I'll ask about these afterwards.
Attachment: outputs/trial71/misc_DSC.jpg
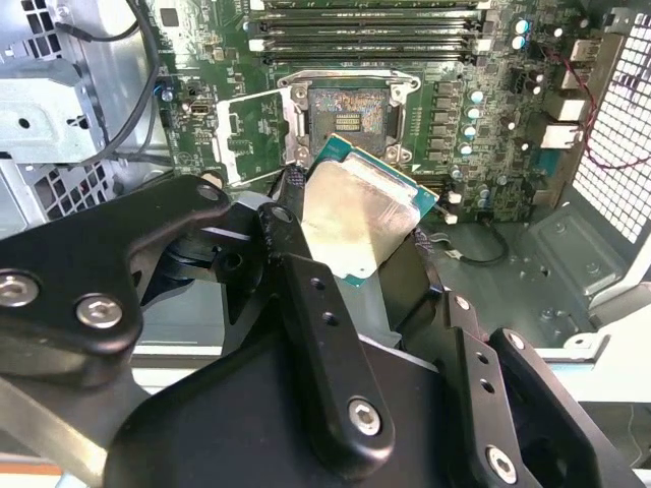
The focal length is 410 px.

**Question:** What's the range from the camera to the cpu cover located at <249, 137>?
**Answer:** Approximately 12.4 in

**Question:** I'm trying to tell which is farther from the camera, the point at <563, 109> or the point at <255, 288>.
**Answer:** The point at <563, 109>

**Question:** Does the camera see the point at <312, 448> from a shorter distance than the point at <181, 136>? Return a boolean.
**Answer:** True

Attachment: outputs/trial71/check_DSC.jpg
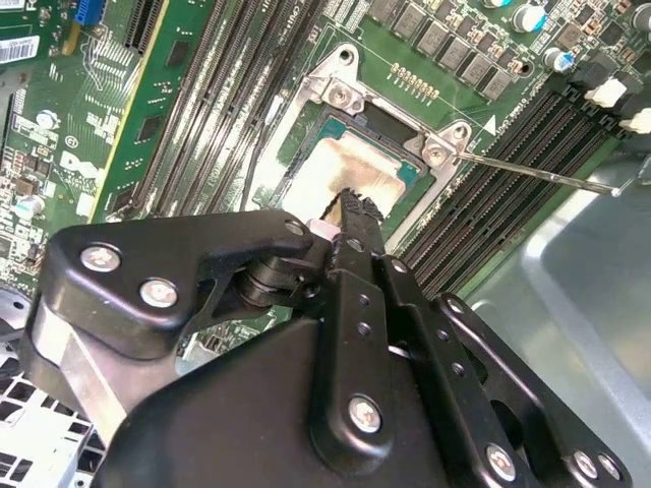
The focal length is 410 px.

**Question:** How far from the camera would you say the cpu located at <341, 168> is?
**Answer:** Approximately 6.6 in

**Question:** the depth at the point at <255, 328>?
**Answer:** Approximately 9.0 in

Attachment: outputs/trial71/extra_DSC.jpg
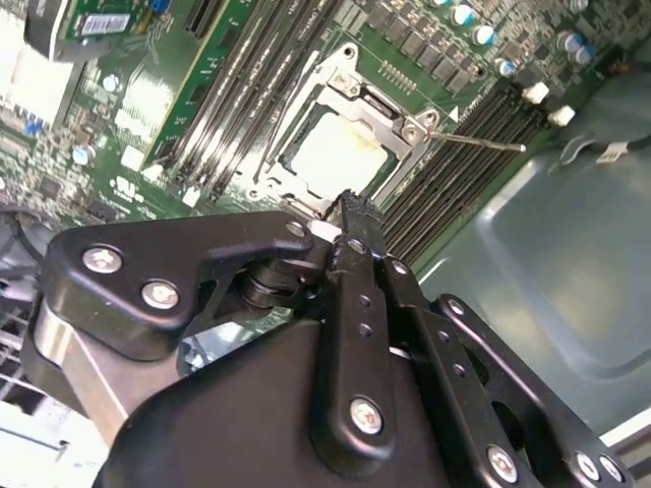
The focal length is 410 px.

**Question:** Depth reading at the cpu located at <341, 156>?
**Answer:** Approximately 8.7 in

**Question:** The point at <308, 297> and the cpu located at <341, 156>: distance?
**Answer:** Approximately 5.0 in

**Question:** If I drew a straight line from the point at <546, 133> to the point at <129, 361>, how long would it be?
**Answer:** Approximately 9.2 in

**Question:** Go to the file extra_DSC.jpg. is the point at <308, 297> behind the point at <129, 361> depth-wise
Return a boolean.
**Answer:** True

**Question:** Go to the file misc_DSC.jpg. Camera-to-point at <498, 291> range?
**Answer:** Approximately 11.4 in

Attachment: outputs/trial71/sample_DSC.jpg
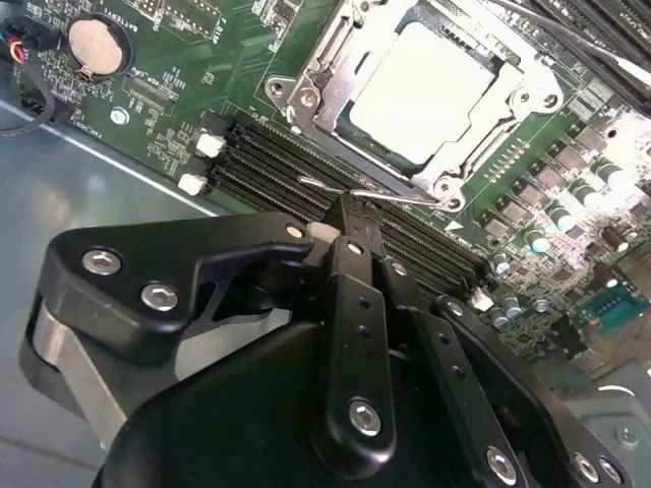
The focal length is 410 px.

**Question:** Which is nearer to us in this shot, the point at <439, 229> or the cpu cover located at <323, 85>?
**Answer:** The cpu cover located at <323, 85>

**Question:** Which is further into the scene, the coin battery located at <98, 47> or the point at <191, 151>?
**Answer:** The point at <191, 151>

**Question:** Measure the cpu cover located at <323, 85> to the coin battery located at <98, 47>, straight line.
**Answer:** Approximately 3.4 in

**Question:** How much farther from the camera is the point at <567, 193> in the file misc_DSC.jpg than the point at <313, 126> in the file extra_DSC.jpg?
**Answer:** 3.2 in

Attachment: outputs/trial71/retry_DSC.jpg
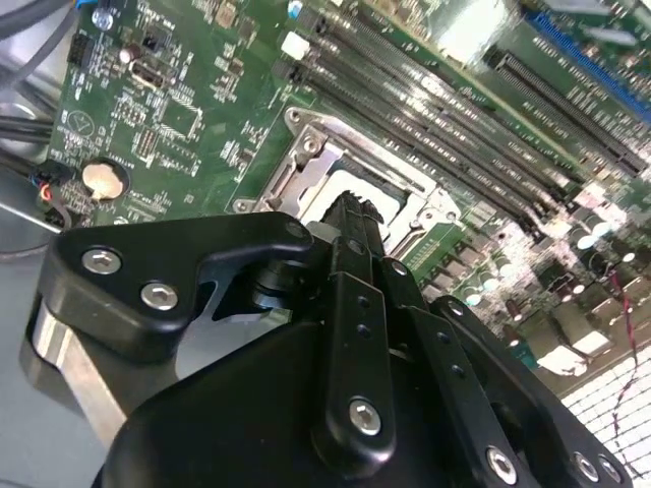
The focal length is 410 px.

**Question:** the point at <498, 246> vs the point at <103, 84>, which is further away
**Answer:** The point at <498, 246>

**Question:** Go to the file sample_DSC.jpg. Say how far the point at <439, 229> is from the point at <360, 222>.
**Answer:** Approximately 2.7 in

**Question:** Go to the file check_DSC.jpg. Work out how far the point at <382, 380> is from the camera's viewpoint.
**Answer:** Approximately 2.8 in

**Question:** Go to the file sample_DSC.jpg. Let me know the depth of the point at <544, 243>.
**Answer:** Approximately 7.4 in

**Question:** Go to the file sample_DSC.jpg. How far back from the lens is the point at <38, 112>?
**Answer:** Approximately 6.5 in

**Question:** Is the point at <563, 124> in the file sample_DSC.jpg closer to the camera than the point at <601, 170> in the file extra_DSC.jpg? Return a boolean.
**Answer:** True

